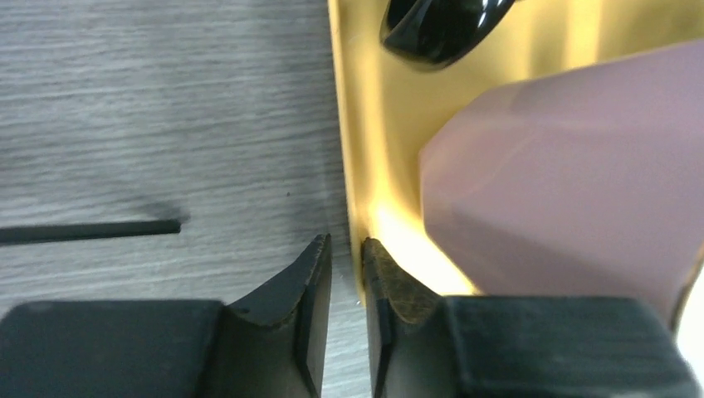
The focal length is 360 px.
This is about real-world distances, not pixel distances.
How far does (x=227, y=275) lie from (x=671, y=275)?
0.445ft

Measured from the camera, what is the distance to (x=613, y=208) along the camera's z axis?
74 mm

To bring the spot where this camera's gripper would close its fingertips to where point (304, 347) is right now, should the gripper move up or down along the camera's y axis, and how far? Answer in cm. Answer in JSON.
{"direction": "down", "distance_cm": 1.7}

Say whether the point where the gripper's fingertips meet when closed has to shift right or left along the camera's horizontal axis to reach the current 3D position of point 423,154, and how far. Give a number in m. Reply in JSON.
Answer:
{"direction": "right", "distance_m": 0.032}

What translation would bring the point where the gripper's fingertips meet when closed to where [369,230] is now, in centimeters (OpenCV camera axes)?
(1.0, -0.5, 0.3)

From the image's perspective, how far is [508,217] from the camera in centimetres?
9.8

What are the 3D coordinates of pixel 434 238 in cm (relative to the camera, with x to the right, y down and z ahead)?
(3.1, 1.4, 13.4)

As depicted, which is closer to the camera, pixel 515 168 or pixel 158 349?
pixel 158 349

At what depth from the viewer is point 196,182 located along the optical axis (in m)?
0.13

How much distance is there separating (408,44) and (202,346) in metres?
0.12

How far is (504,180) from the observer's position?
10.1 cm

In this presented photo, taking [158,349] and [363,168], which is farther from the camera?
[363,168]

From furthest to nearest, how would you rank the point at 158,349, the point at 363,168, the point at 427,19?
1. the point at 363,168
2. the point at 427,19
3. the point at 158,349

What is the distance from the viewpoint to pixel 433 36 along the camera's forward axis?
0.414ft

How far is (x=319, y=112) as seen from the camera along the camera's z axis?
13.7 cm

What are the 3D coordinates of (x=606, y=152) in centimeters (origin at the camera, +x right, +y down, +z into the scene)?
(5.5, -1.1, 7.7)

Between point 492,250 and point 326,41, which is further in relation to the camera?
point 326,41

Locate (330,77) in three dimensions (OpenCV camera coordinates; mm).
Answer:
(-8, -47, 135)

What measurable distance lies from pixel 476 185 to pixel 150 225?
113 mm

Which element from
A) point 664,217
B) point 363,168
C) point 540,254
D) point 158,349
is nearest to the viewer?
point 158,349

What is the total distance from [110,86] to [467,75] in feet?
0.44

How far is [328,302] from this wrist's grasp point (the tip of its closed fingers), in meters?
0.03

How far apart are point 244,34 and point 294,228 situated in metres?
0.07

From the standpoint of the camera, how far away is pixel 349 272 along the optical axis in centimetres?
15.5

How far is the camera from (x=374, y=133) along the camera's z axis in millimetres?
144

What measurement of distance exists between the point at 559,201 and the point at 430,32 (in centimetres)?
7.5

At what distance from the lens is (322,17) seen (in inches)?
5.09
